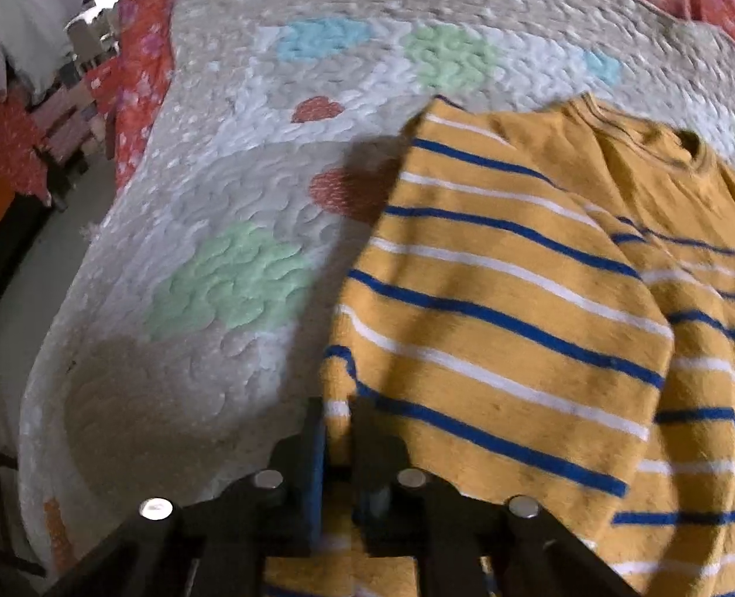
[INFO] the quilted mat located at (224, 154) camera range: 263 mm
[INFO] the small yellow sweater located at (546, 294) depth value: 121 mm
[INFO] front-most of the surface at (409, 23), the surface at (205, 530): The surface at (205, 530)
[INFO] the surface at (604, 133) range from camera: 212 mm
